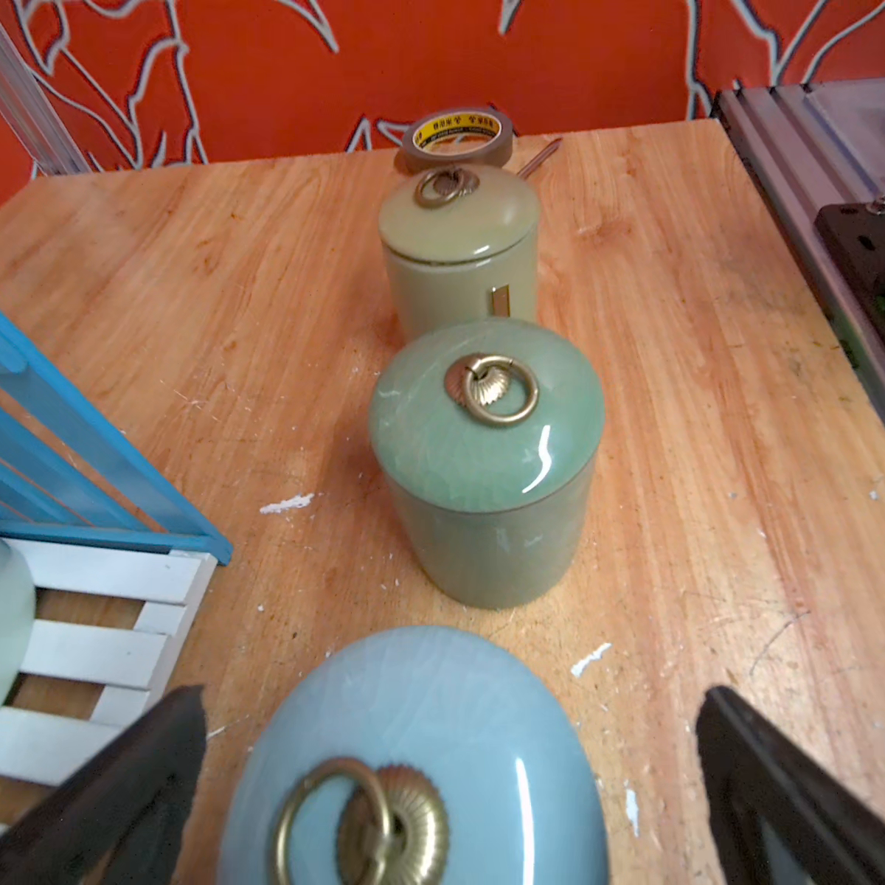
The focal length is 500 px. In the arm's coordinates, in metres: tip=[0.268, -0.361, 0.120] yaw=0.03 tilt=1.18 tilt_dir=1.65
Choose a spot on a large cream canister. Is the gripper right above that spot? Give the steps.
Large cream canister: at (459, 223)
Spot straight below the gripper: (453, 723)
Gap right in the image ≈ 0.006 m
Gap up in the image ≈ 0.188 m
Image right, in the arm's axes = (cos(yaw), sin(yaw)) = (cos(0.03), sin(0.03)) = (1.000, 0.030)
Image up, in the arm's axes = (-sin(yaw), cos(yaw)) = (-0.030, 1.000)
Move = gap right × image right + gap up × image up = 0.006 × (1.000, 0.030) + 0.188 × (-0.030, 1.000) = (0.000, 0.188) m
Target = tip + move = (0.268, -0.361) + (0.000, 0.188) = (0.268, -0.173) m
Length of the move = √(0.000² + 0.188²) = 0.188 m
Lined up (within 0.02 m)? 0.188 ≥ 0.02, so no
